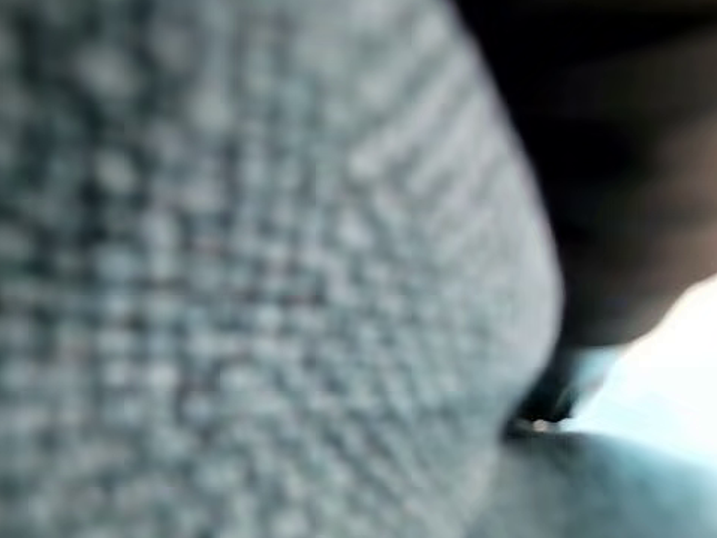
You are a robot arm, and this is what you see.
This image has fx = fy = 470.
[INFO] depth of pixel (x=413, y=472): 6.7 centimeters
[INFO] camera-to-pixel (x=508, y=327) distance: 7.2 centimeters
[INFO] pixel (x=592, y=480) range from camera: 6.1 centimeters
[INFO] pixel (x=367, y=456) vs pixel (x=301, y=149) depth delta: 3.4 centimeters
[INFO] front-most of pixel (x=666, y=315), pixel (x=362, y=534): pixel (x=362, y=534)
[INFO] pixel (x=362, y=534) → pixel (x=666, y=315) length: 6.7 centimeters
